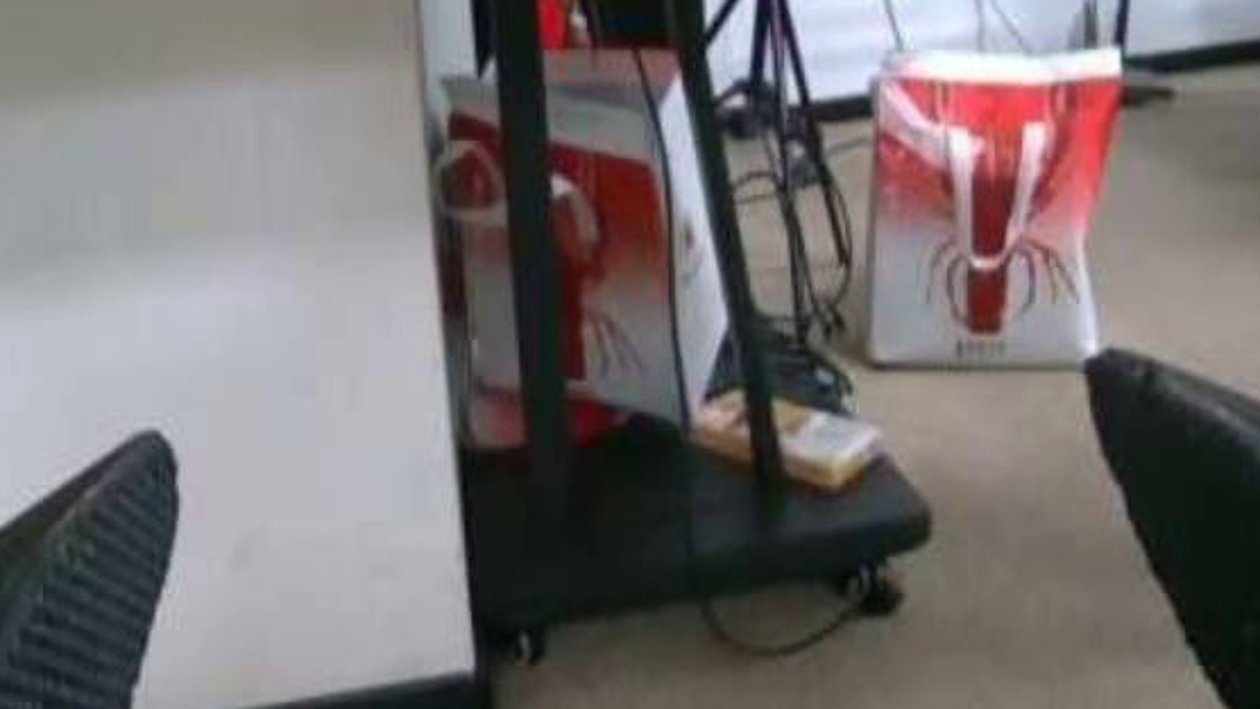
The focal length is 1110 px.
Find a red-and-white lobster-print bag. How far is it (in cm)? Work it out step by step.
Location: (989, 143)
Edge pixels: (873, 201), (1090, 211)
Size in the image = sqrt((1090 - 873)^2 + (211 - 201)^2) = 217 px
Actual size: about 26.0 cm
Depth = focal length * actual size / size in the image = 1110 * 26.0 / 217 = 133.0 cm
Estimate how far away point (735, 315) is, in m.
0.995
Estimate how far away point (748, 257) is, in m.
1.948
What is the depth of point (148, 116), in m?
0.789
